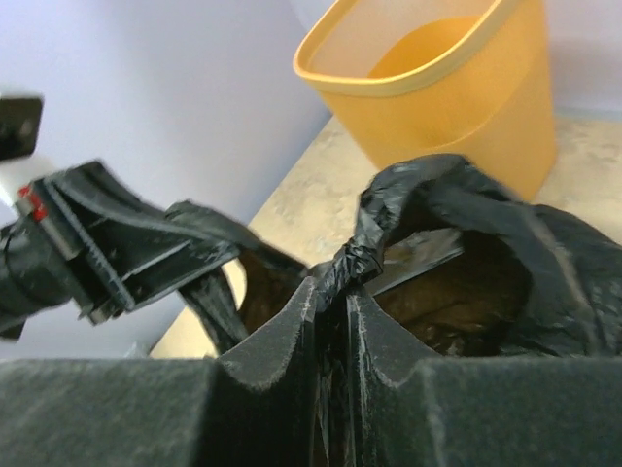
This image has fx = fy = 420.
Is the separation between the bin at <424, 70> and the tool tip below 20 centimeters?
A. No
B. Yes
A

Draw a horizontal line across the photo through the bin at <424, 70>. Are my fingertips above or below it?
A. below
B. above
A

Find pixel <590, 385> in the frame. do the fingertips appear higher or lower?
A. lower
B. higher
B

